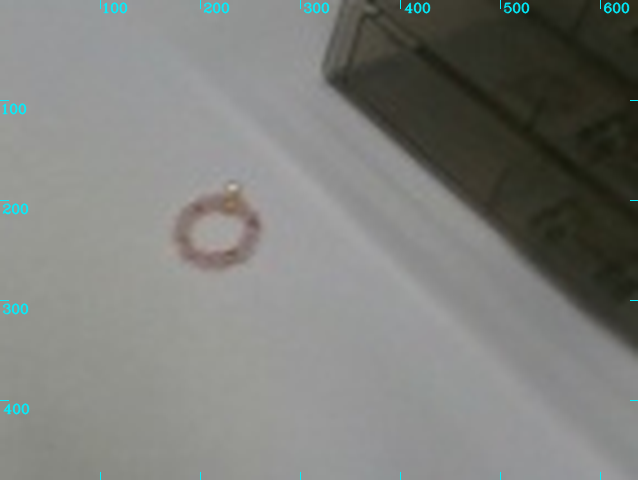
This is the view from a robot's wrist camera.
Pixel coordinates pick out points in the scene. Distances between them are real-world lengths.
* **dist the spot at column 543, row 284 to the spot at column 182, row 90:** 5.4 inches.
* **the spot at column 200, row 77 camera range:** 13.1 inches.
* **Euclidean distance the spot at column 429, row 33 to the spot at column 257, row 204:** 3.1 inches.
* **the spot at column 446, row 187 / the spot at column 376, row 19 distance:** 2.4 inches.
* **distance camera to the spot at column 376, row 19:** 12.6 inches.
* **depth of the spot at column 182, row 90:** 12.8 inches.
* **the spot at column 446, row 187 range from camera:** 12.6 inches.
